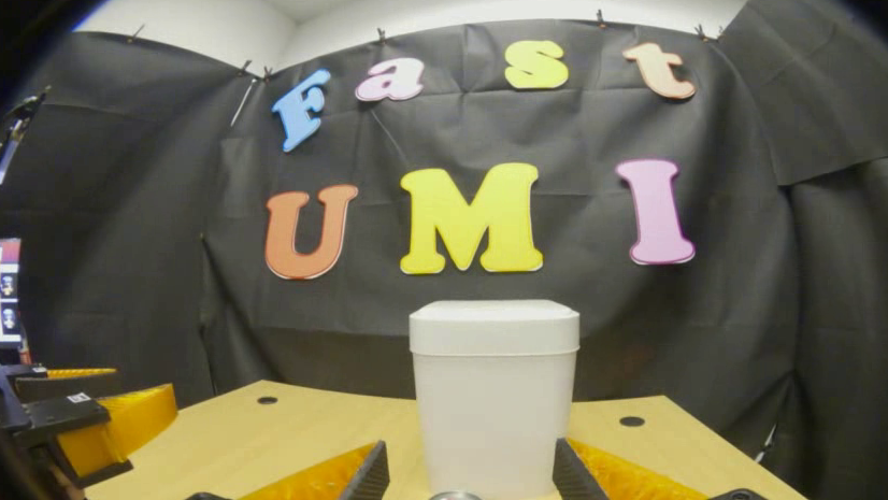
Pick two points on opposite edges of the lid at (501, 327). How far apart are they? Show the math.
Actual size ≈ 18.5 cm
Opposite edges: (410, 327), (578, 327)
Apparent size = 578 − 410 = 168 px
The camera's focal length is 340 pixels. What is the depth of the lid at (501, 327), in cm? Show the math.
Depth = focal length × actual size ÷ apparent size = 340 × 18.5 ÷ 168 = 37.4 cm
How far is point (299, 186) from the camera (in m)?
0.879
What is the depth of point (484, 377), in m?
0.366
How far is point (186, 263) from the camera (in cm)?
77.9
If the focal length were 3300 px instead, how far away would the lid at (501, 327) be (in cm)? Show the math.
Depth = focal length × actual size ÷ apparent size = 3300 × 18.5 ÷ 168 = 363.4 cm
